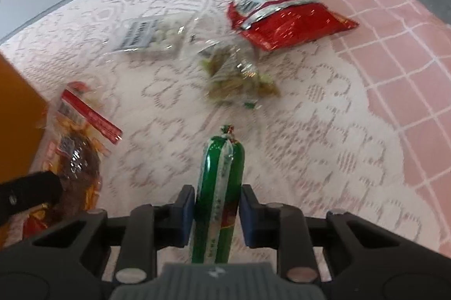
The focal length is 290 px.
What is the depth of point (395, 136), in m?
0.190
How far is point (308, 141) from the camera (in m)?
0.207
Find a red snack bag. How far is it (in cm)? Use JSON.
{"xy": [287, 18], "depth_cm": 23.3}
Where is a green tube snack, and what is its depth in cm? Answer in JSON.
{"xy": [222, 162], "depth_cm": 12.5}
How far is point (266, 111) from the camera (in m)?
0.229
